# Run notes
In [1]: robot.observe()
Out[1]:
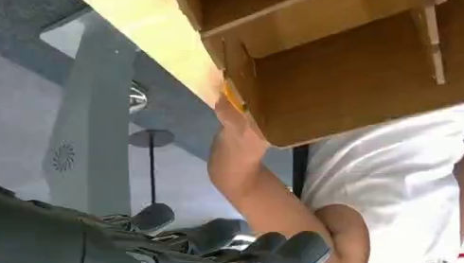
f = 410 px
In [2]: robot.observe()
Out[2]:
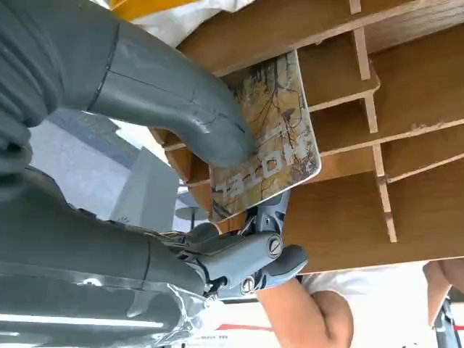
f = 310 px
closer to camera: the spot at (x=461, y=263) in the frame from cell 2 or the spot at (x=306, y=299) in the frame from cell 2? The spot at (x=306, y=299) in the frame from cell 2 is nearer the lens.
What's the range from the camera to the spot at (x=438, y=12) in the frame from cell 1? 23 centimetres, roughly.
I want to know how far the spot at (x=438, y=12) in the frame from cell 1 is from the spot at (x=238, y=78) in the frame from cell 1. ~12 centimetres
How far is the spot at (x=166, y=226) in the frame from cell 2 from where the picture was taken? The depth is 131 centimetres.
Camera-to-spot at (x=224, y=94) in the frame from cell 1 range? The camera is 46 centimetres from the spot at (x=224, y=94) in the frame from cell 1.
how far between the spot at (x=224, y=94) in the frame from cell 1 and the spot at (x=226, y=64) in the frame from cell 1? Around 24 centimetres.
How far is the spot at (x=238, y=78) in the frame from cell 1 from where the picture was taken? 23 centimetres or so.
